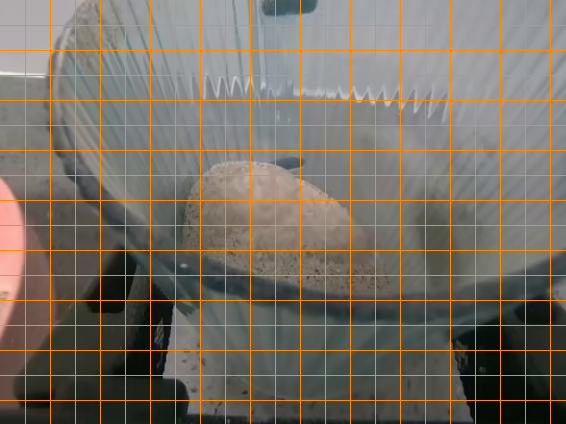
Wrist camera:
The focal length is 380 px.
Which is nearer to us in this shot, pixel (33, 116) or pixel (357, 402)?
Pixel (357, 402).
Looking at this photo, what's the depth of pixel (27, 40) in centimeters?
27.7 cm.
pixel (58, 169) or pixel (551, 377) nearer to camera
Pixel (551, 377).
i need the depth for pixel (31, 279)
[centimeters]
12.3 cm.
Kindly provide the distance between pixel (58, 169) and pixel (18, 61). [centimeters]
12.0 cm.
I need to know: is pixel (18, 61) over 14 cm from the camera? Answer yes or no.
Yes.
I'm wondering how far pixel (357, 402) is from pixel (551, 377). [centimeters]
10.9 cm.
